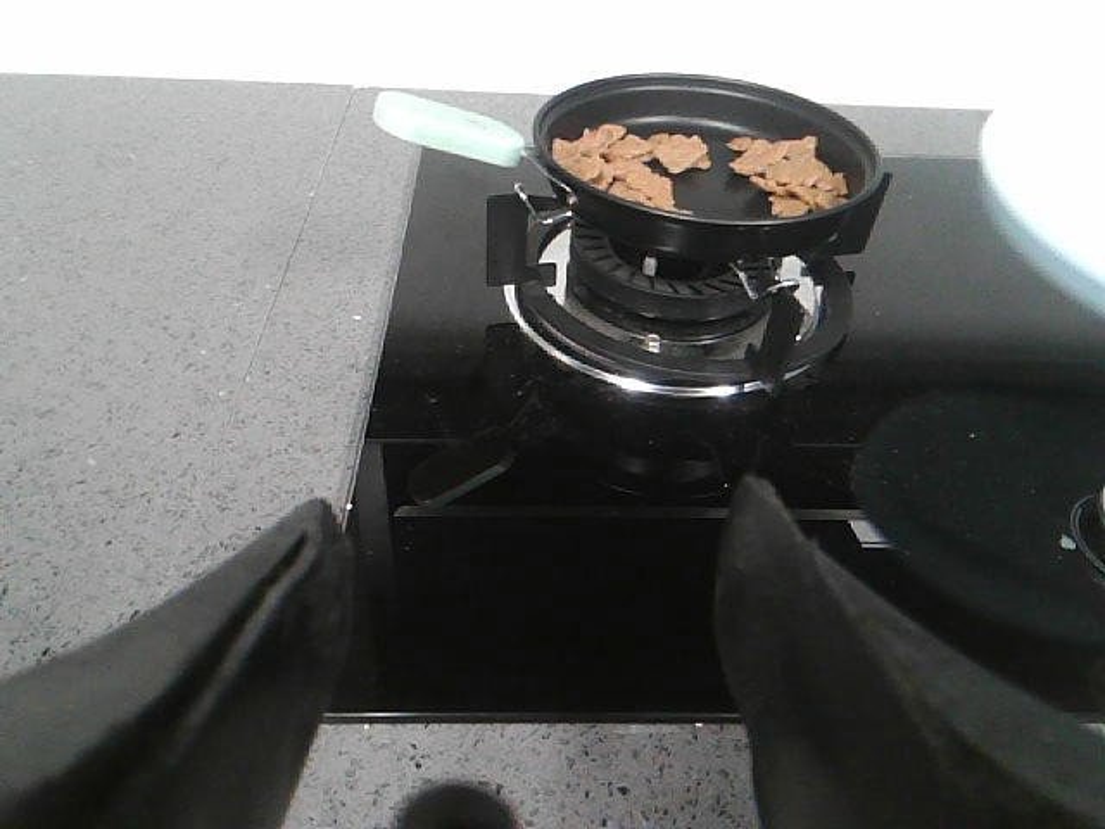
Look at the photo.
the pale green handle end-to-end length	0.06 m
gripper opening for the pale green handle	0.02 m
